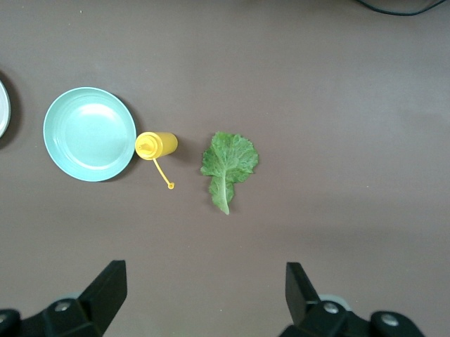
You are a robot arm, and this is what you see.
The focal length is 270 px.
Prompt: If the wrist camera were rolled a half turn about its viewing axis before the shot, which side of the yellow squeeze bottle at (x=156, y=145) would the green lettuce leaf at (x=228, y=165) appear on, right or left?
Response: Left.

Prompt: If the robot grabbed the green lettuce leaf at (x=228, y=165) when it meant to grab the yellow squeeze bottle at (x=156, y=145), did it err to the right or left?
Response: Right.

